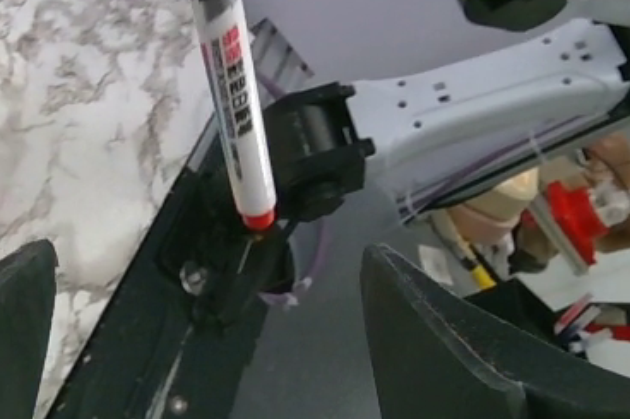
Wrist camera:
<question>What distance is the pen from the robot's fingertips? No need to be exact.</question>
<answer>2 in.</answer>
